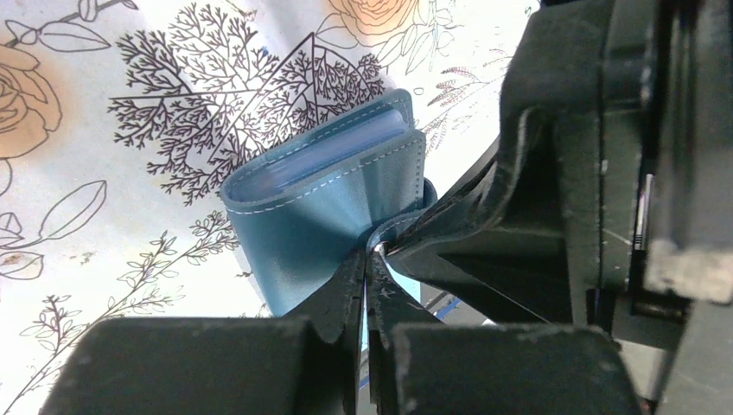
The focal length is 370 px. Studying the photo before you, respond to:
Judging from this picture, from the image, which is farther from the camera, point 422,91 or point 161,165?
point 422,91

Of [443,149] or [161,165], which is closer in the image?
[161,165]

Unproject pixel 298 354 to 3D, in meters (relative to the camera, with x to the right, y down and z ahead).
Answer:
(-0.006, 0.013, 0.033)

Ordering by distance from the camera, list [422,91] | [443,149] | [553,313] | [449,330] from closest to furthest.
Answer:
[449,330] → [553,313] → [422,91] → [443,149]

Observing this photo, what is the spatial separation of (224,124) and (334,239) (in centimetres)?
5.2

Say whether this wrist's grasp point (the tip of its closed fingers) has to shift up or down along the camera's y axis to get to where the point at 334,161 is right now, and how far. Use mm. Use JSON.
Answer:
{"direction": "up", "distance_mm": 35}

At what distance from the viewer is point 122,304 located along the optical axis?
0.115m

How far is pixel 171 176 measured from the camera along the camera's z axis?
106 mm

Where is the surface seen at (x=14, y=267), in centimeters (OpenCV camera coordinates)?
(-9.0, 1.4, 9.4)

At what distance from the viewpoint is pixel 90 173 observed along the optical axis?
94mm

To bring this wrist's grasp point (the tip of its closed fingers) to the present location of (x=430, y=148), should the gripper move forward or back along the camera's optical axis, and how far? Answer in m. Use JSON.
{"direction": "forward", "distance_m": 0.018}

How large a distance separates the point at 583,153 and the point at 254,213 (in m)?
0.087

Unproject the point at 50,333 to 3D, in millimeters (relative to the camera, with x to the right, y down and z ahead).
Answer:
(-92, 35, 106)

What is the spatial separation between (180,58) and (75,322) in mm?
83

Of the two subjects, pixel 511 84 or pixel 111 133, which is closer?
pixel 511 84

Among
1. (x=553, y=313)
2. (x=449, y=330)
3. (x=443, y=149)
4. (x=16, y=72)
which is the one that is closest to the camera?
(x=449, y=330)

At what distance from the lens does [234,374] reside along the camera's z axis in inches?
1.21

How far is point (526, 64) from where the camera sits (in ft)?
0.161

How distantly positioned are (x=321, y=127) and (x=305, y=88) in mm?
14

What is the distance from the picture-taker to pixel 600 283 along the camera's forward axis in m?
0.070

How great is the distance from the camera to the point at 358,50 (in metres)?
0.123

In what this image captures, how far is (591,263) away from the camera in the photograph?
66 millimetres

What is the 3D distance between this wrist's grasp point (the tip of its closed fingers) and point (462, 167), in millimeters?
77

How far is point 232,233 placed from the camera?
12.7 centimetres

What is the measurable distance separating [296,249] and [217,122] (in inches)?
1.84

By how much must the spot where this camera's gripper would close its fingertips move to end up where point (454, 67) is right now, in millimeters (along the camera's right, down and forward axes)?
(38, -78, 4)

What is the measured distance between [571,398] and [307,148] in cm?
10.7
